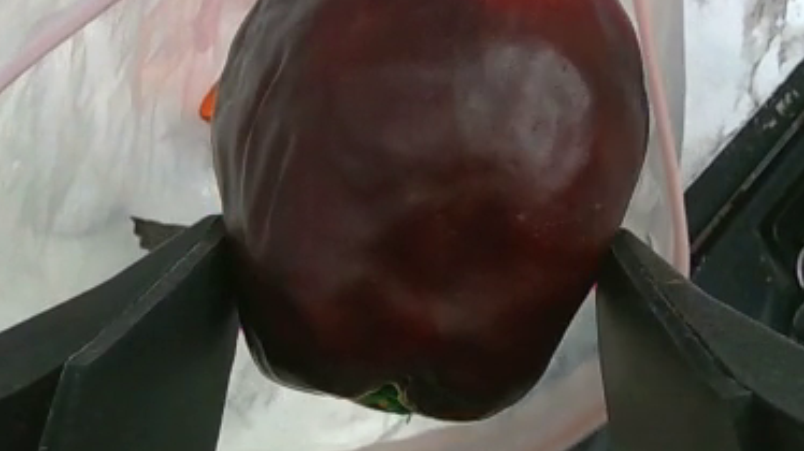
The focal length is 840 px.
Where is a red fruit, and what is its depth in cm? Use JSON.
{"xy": [431, 121], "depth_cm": 11.2}
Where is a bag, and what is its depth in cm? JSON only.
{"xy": [72, 127], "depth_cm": 28.0}
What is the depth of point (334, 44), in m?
0.116
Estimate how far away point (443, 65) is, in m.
0.113
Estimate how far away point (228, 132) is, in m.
0.128
